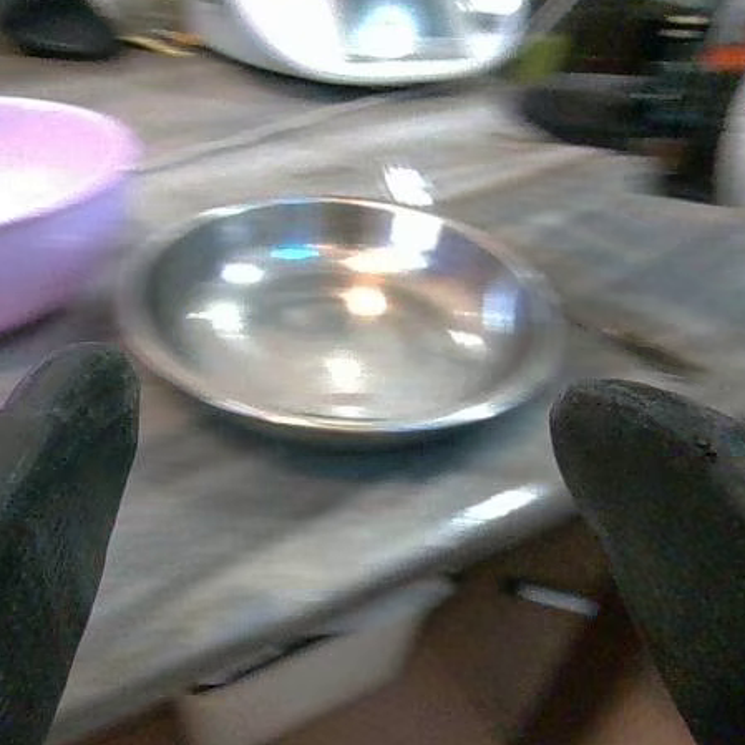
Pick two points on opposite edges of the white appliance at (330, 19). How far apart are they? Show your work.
True span ≈ 30.0 cm
Endpoints: (186, 19), (525, 19)
Span in pixels = 525 - 186 = 339 px
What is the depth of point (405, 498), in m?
0.20
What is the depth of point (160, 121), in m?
0.46
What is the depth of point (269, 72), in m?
0.58
